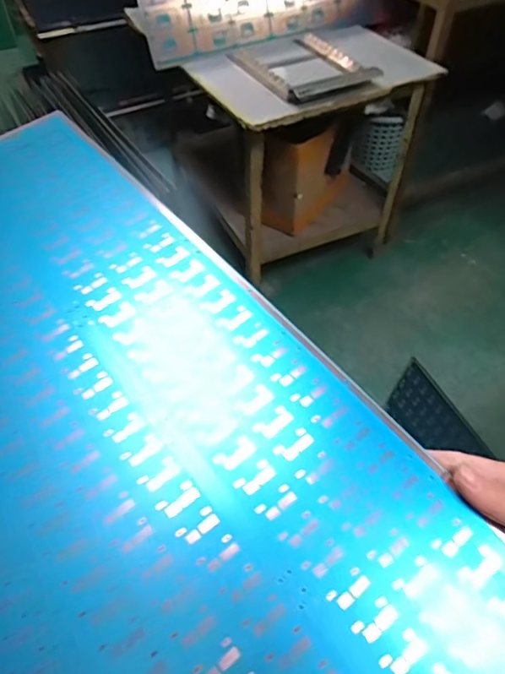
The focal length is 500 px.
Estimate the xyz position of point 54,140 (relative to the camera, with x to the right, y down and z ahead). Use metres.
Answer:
(-0.187, -0.186, 0.476)

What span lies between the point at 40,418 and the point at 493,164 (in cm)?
143.0

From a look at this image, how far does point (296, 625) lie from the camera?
0.26 m

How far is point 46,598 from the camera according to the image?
272 mm

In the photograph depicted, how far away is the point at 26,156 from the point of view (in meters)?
0.47

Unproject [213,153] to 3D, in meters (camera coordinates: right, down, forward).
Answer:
(-0.098, -0.458, 1.256)

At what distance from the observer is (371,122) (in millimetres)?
1357

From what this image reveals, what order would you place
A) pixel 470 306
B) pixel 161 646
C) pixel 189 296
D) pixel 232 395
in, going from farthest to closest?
pixel 470 306 → pixel 189 296 → pixel 232 395 → pixel 161 646

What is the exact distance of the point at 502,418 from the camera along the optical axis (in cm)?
105.6

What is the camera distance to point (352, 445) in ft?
1.02

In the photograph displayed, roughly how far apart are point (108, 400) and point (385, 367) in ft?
2.97

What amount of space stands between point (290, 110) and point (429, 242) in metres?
0.68

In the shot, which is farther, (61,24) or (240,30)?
(61,24)

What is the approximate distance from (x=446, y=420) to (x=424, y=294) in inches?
23.61

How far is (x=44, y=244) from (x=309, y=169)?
2.716 feet

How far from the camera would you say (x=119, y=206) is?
41.9cm

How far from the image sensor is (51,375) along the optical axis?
1.130 feet

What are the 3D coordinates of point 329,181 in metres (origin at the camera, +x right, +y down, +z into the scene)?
(0.184, -0.371, 1.200)

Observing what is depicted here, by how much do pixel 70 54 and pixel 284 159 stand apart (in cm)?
102.6

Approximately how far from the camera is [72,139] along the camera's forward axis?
47.4 centimetres

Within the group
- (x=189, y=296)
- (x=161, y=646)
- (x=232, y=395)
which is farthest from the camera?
(x=189, y=296)

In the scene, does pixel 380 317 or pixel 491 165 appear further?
pixel 491 165

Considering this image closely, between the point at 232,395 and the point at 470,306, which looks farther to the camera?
the point at 470,306
